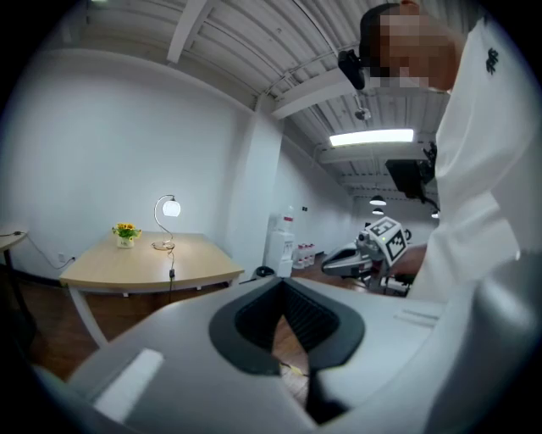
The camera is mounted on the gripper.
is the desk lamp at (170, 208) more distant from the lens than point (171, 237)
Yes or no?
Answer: No.
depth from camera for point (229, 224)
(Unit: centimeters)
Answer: Approx. 159.2 cm.
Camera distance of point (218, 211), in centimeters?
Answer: Approx. 154.8 cm.
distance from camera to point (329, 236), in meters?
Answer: Approx. 4.363 m.
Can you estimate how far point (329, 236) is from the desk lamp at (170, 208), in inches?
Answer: Approx. 181.1 in.
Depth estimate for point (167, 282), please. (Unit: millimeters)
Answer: Approx. 433 mm.
